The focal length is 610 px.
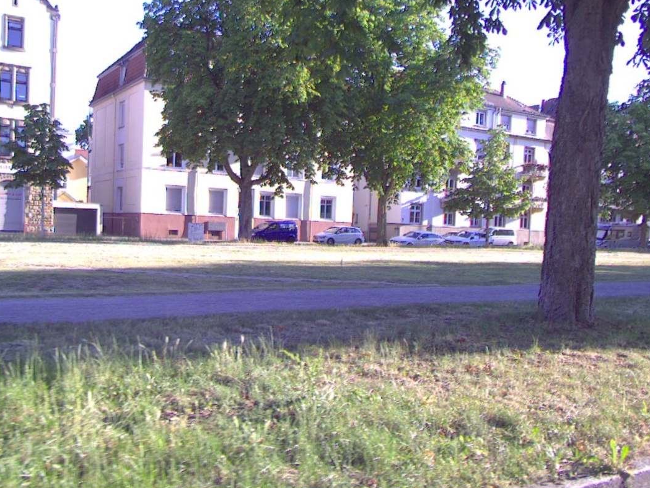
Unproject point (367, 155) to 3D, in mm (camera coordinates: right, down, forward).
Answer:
(2350, -4989, 36515)

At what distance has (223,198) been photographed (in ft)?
158

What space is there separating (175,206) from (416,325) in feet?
131

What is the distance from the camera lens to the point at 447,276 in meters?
16.9

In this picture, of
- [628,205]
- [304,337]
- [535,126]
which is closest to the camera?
[304,337]

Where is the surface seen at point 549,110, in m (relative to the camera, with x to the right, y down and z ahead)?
(3.08, -1.80, 9.18)

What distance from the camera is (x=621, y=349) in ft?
25.0

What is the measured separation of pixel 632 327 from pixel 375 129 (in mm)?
28535

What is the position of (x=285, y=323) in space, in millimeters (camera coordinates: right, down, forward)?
(-524, 989, 7870)

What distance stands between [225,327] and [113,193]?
44.0 meters

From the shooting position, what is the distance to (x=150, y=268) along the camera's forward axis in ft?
48.8

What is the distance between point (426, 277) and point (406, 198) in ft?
145

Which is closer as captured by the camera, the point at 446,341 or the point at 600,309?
the point at 446,341

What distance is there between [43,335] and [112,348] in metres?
0.87

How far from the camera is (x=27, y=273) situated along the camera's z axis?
1218cm

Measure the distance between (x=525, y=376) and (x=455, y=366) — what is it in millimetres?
618

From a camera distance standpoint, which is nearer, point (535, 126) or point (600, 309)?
point (600, 309)

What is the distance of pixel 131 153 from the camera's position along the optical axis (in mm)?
44962

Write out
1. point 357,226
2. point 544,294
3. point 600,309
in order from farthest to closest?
point 357,226 → point 600,309 → point 544,294

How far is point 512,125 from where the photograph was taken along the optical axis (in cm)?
6844

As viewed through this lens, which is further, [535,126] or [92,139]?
[535,126]

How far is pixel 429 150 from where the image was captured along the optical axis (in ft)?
109

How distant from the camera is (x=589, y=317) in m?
9.31
